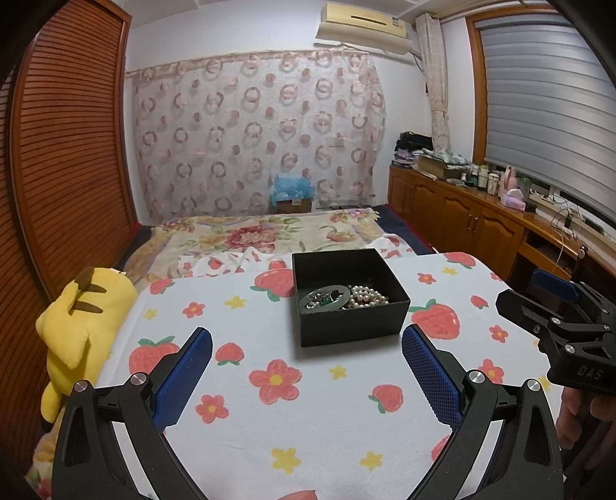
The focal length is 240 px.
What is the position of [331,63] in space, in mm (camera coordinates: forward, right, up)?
(1545, 211, 1763)

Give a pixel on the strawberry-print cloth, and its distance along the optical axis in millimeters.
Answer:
[308, 430], 178 millimeters

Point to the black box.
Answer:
(347, 303)

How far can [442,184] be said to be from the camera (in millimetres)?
1460

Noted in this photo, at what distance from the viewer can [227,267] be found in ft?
2.966

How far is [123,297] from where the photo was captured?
0.492 metres

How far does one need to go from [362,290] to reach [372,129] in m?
2.085

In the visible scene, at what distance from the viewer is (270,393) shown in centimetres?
21.4

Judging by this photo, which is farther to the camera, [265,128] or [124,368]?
[265,128]

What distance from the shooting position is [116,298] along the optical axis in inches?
18.37

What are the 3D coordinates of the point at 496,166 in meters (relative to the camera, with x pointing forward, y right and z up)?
(1.359, 1.541, 0.782)

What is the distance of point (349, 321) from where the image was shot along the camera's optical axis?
0.251 m

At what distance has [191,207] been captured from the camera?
196.3 centimetres

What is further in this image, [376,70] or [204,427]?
[376,70]

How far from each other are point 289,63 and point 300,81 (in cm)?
20.7

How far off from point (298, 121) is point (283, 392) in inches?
82.34

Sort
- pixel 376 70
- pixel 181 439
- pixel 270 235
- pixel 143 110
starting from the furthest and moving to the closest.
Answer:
pixel 376 70, pixel 143 110, pixel 270 235, pixel 181 439

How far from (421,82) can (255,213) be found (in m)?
2.184

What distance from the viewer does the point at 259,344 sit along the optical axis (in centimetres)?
27.1
